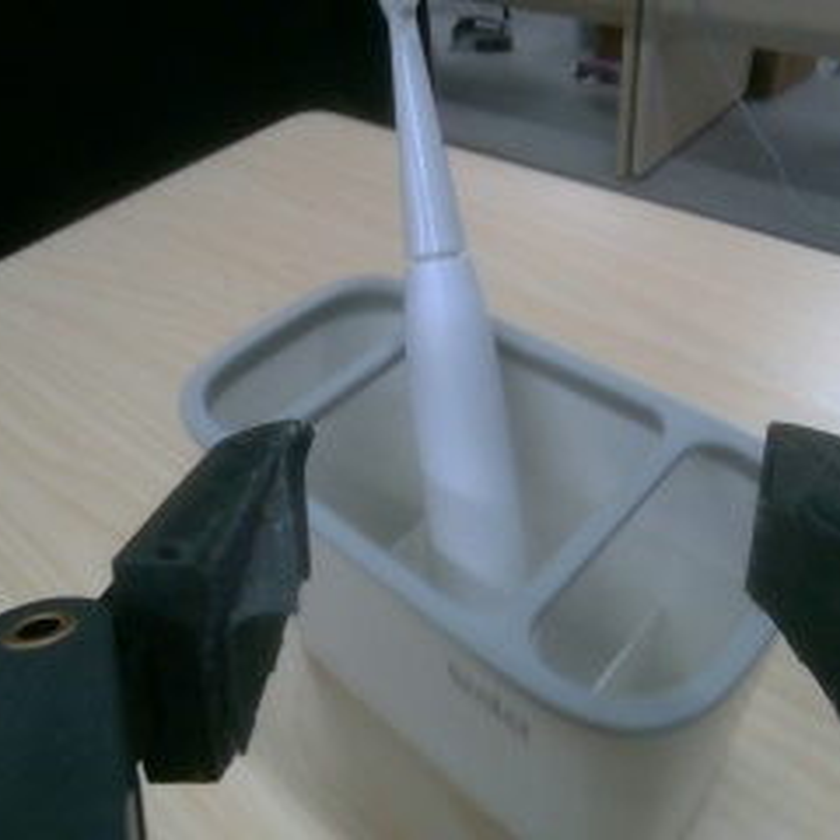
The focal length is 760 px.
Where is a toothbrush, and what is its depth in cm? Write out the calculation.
Position in the image: (456, 400)
Edges: (404, 301), (476, 291)
Size in the image = √((476 - 404)² + (301 - 291)²) = 73 px
Physical size ≈ 1.8 cm
Distance = focal length · physical size / size in the image = 760 · 1.8 / 73 = 18.7 cm
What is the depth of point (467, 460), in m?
0.19
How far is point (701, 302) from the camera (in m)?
0.38
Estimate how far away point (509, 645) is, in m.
0.13
